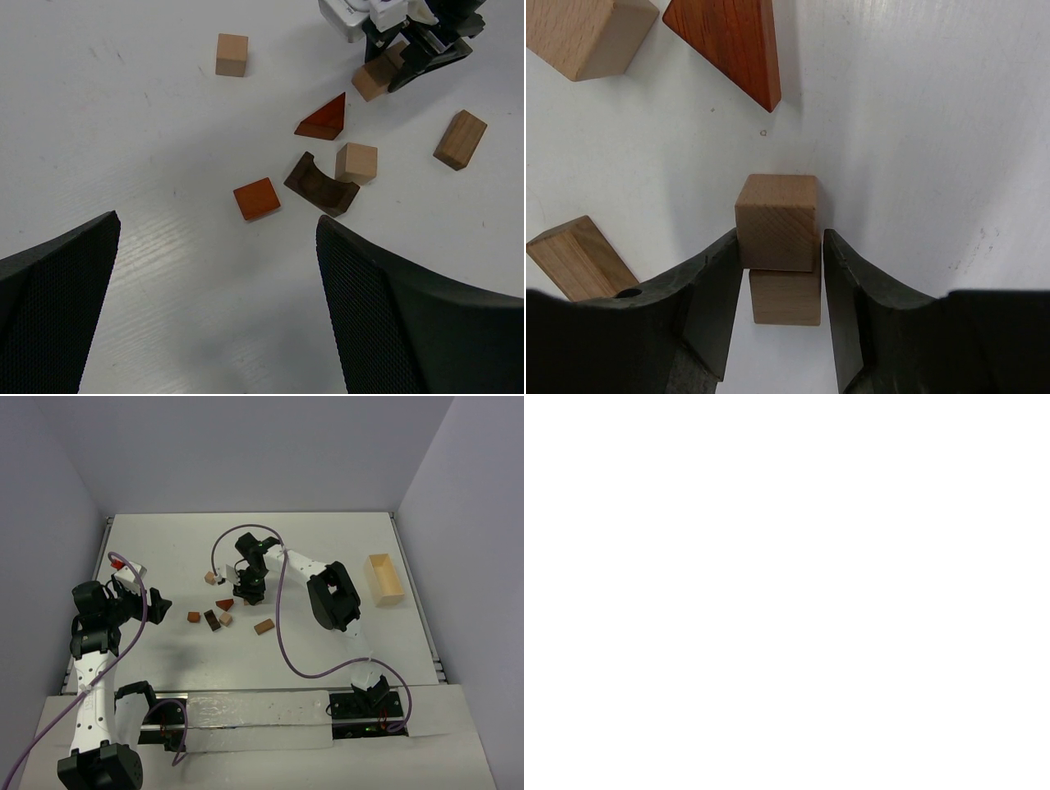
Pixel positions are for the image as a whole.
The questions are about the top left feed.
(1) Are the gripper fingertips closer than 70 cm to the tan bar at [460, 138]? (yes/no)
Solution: yes
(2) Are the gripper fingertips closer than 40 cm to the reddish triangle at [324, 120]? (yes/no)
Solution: yes
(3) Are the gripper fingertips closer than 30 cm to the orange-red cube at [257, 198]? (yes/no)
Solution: yes
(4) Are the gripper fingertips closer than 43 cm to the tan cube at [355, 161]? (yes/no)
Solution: yes
